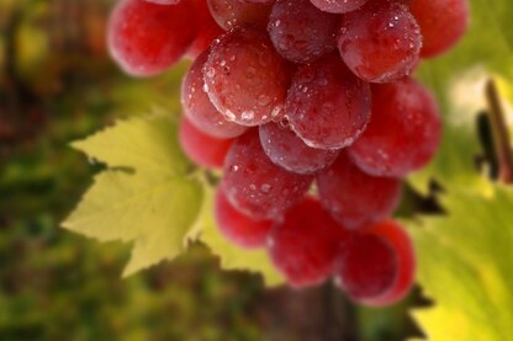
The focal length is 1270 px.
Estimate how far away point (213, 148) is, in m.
0.340
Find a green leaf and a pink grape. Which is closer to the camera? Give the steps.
Green leaf: pixel (139, 191), depth ≈ 35.3 cm
Pink grape: pixel (398, 131), depth ≈ 31.7 cm
Comparison: 31.7 < 35.3
Answer: pink grape
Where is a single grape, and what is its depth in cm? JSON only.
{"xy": [247, 76], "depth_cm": 28.1}
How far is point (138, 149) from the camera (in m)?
0.360
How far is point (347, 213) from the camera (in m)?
0.329
